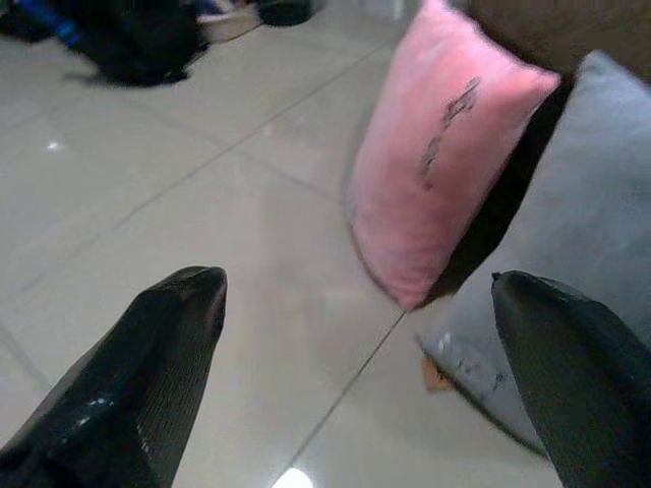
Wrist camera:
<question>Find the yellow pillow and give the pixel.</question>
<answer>Not found.</answer>
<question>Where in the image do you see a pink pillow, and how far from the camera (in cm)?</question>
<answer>[436, 151], 47.7cm</answer>
